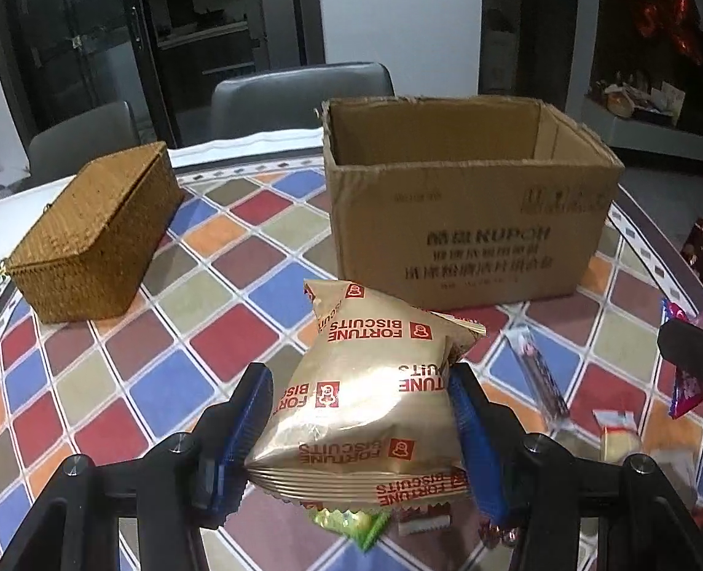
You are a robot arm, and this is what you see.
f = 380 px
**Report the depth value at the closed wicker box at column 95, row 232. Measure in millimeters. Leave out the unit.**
317

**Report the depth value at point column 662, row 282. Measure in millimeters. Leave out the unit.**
332

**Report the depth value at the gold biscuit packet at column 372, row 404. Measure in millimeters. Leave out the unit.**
89

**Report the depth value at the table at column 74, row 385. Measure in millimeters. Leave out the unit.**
296

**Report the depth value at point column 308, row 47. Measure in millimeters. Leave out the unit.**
1170

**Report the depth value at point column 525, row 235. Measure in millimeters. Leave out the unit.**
270

